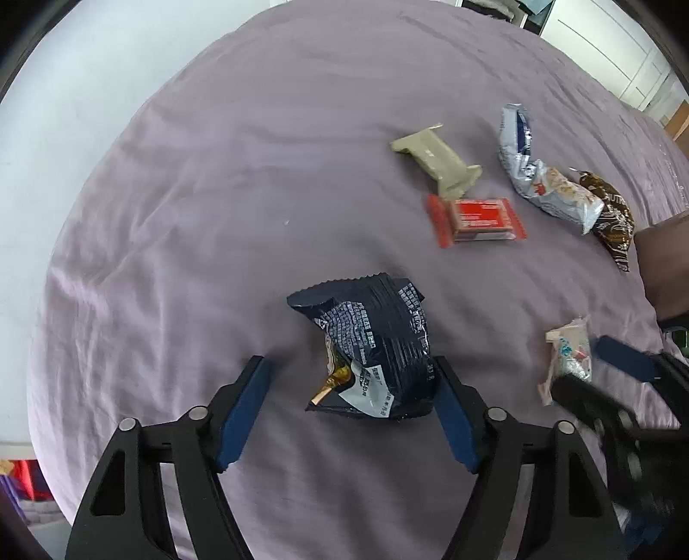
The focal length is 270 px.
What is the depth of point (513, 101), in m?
0.189
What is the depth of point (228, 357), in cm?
10.8
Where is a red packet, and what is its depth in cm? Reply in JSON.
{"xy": [476, 218], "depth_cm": 13.2}
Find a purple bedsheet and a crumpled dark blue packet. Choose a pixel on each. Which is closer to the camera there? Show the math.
Purple bedsheet: at (215, 181), depth: about 13.8 cm
Crumpled dark blue packet: at (375, 345), depth: about 8.9 cm
Compare the depths: 8.9 < 13.8
Closer: crumpled dark blue packet
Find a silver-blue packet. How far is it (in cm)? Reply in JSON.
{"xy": [543, 172], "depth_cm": 13.4}
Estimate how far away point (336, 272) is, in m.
0.124
